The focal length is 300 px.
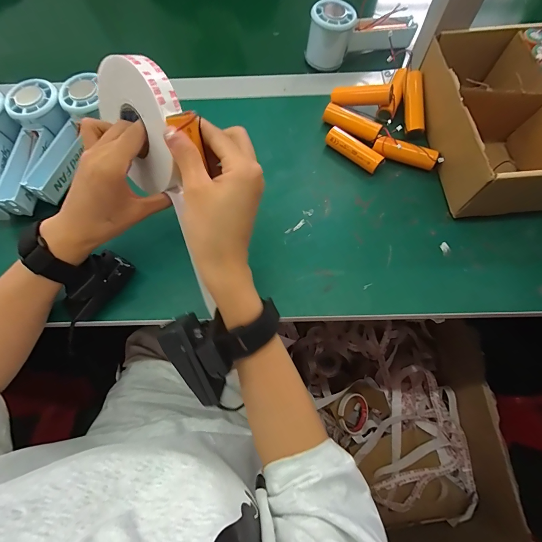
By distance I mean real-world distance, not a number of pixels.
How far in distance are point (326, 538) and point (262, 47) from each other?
51.95 inches

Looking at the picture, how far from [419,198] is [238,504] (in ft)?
1.13

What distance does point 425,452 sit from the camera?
65.9 centimetres

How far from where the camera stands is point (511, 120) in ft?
1.12

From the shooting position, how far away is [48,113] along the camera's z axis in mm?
338

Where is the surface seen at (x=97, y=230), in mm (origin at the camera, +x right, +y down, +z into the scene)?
(-149, -35, 260)

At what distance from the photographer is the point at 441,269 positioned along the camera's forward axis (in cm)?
31.9

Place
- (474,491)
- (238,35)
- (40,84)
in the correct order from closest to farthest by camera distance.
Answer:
(40,84) → (474,491) → (238,35)

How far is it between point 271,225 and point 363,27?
0.30 m

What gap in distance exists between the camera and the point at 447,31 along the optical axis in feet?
1.10

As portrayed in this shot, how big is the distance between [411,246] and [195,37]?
42.29 inches

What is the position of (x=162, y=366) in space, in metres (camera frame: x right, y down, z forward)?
(-0.158, 0.140, 0.442)

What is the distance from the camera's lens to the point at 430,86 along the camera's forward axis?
35.4 cm

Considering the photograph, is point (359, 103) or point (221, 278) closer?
point (221, 278)

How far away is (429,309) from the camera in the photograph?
0.30 m

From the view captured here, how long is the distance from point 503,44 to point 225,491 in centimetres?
53.1

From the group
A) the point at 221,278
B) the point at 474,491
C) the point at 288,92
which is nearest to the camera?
the point at 221,278

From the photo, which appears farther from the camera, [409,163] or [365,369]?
[365,369]

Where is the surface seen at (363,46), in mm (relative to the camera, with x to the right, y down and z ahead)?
(127, -308, 414)

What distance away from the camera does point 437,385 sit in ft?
2.44

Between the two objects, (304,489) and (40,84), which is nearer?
(304,489)

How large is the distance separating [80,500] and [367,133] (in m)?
0.43

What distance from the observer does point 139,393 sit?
0.41 metres
